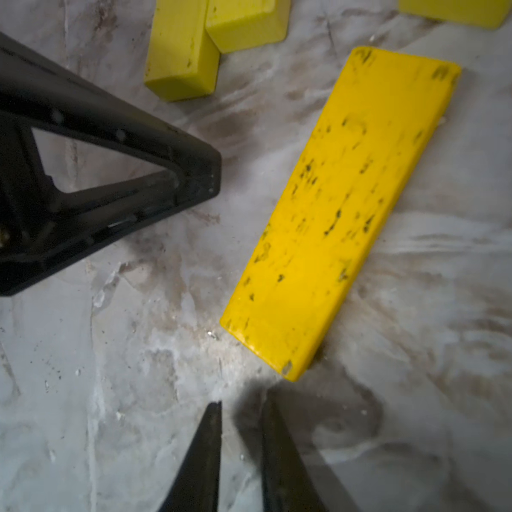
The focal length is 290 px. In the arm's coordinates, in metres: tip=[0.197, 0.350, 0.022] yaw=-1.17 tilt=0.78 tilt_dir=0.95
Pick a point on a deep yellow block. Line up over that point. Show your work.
Deep yellow block: at (339, 213)
Going straight down, the gripper lands at: (251, 412)
Gap right in the picture: about 0.036 m
Gap up in the picture: about 0.059 m
Picture right, in the arm's axes = (cos(yaw), sin(yaw)) = (cos(-1.17), sin(-1.17)) = (0.390, -0.921)
Picture up, in the arm's axes = (-sin(yaw), cos(yaw)) = (0.921, 0.390)
Move = gap right * picture right + gap up * picture up = 0.036 * (0.390, -0.921) + 0.059 * (0.921, 0.390) = (0.068, -0.010) m
Target = tip + move = (0.197, 0.350) + (0.068, -0.010) = (0.265, 0.340) m
Length of the move = sqrt(0.068^2 + (-0.010)^2) = 0.069 m
Lined up before the move (within 0.02 m)? 0.069 >= 0.02, so no
